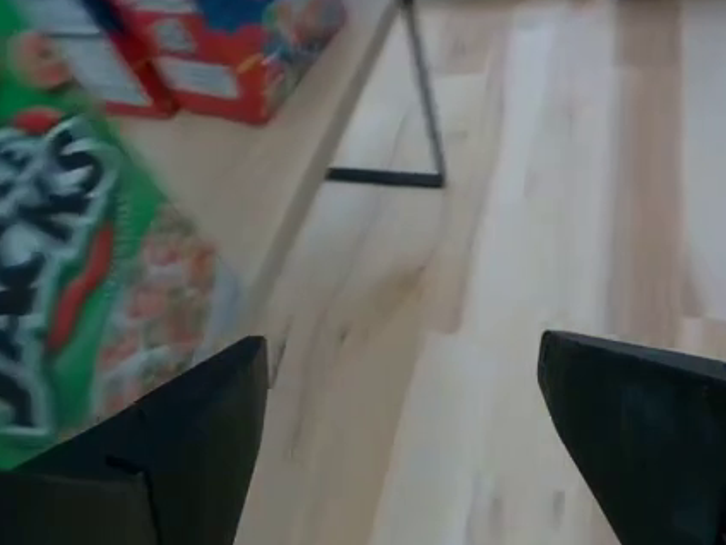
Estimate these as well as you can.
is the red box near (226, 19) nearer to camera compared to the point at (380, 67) yes
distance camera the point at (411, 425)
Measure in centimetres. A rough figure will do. around 30cm
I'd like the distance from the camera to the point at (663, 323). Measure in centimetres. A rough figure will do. around 29cm
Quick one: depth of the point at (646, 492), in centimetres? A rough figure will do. around 8cm
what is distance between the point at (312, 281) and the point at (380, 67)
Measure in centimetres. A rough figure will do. around 21cm
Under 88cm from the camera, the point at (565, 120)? yes
